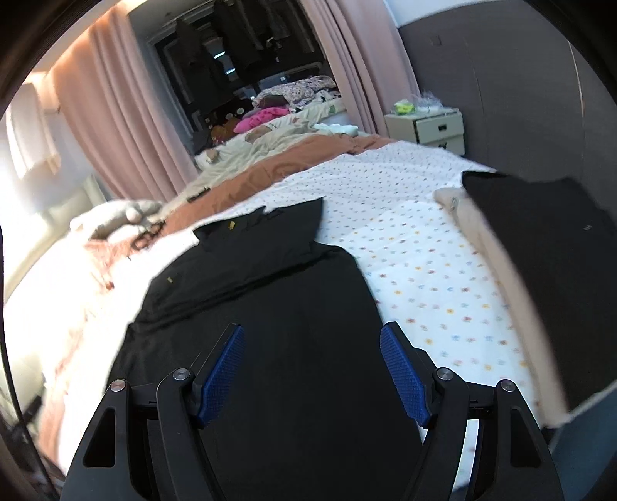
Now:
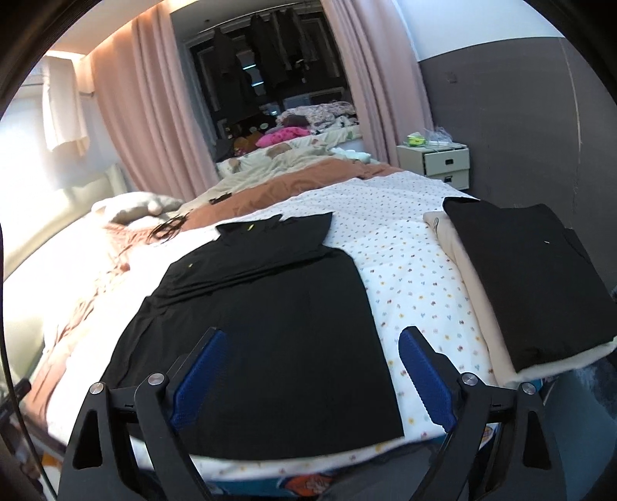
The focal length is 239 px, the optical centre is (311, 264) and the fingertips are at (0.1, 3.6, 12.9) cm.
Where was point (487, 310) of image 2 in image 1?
[533, 319]
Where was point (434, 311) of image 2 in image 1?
[470, 331]
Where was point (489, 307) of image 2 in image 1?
[535, 315]
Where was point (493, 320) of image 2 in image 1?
[541, 333]
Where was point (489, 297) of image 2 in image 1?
[535, 302]
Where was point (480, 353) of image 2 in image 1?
[528, 382]
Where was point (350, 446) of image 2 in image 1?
out of view
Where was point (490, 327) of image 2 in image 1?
[538, 343]
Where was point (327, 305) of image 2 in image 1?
[329, 332]
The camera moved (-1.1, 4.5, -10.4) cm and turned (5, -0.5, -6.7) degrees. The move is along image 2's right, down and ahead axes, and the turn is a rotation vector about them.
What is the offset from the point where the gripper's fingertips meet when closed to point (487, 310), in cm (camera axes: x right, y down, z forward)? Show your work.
In image 1: (533, 319)
Lens distortion: too large to triangulate
Depth by eye ≈ 25.2 cm
Right of the camera ≈ 23.7 cm
Down from the camera ≈ 6.1 cm
Offset = (right, down, depth) − fingertips = (23.7, 6.1, 25.2) − (0.1, 3.6, 12.9) = (23.6, 2.5, 12.3) cm
Between the fingers? no
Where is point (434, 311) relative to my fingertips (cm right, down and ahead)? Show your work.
In image 1: (470, 331)
Lens distortion: too large to triangulate
Depth by eye ≈ 31.3 cm
Right of the camera ≈ 18.1 cm
Down from the camera ≈ 6.9 cm
Offset = (right, down, depth) − fingertips = (18.1, 6.9, 31.3) − (0.1, 3.6, 12.9) = (18.0, 3.3, 18.4) cm
Between the fingers? no
